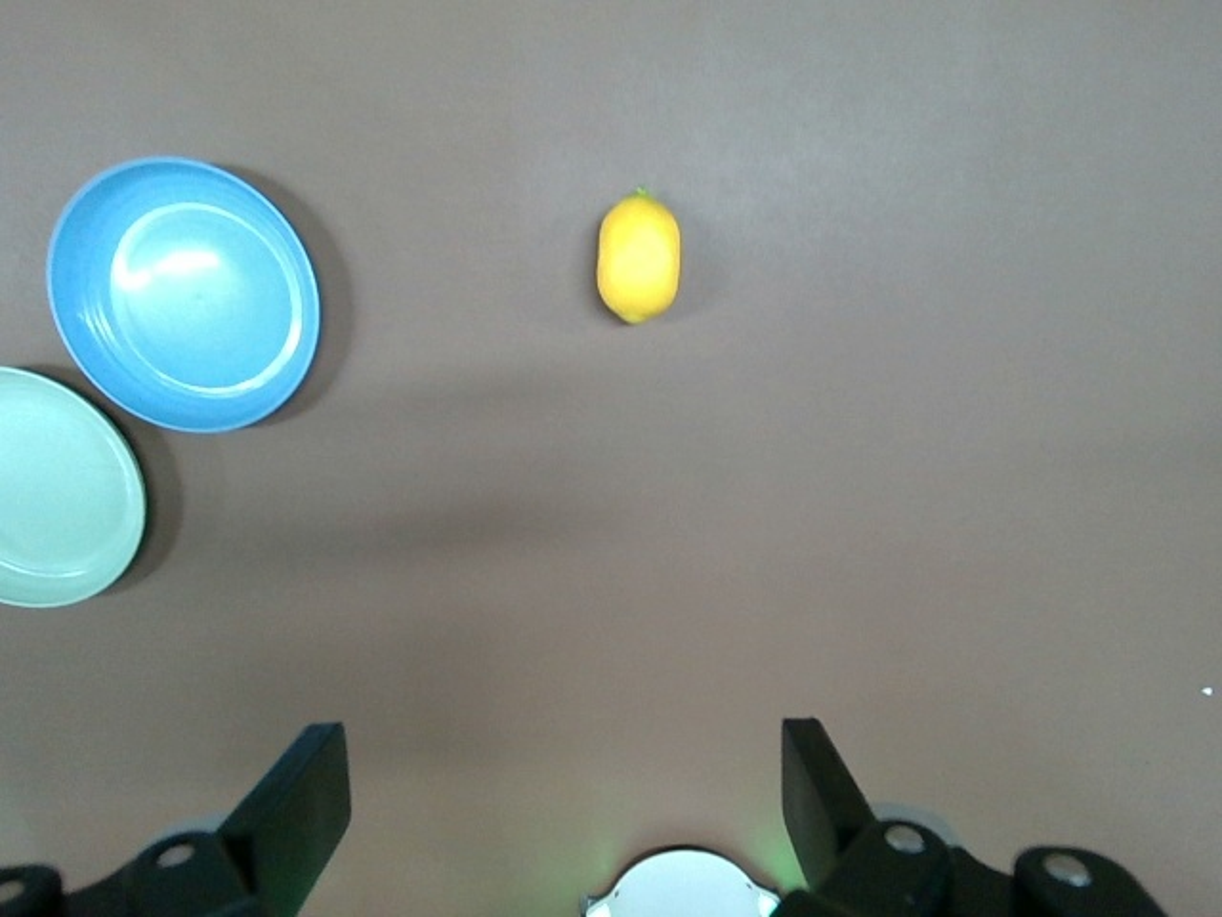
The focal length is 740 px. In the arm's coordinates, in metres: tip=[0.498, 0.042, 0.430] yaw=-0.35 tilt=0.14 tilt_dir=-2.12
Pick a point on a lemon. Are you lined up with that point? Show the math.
Lemon: pixel (638, 234)
Where the gripper would land: (610, 400)
Gap right in the image ≈ 0.020 m
Gap up in the image ≈ 0.122 m
Image right, in the arm's axes = (cos(yaw), sin(yaw)) = (cos(-0.35), sin(-0.35)) = (0.939, -0.343)
Image up, in the arm's axes = (-sin(yaw), cos(yaw)) = (0.343, 0.939)
Move = gap right × image right + gap up × image up = 0.020 × (0.939, -0.343) + 0.122 × (0.343, 0.939) = (0.061, 0.108) m
Target = tip + move = (0.498, 0.042) + (0.061, 0.108) = (0.559, 0.150) m
Length of the move = √(0.061² + 0.108²) = 0.124 m
Lined up (within 0.02 m)? 0.124 ≥ 0.02, so no
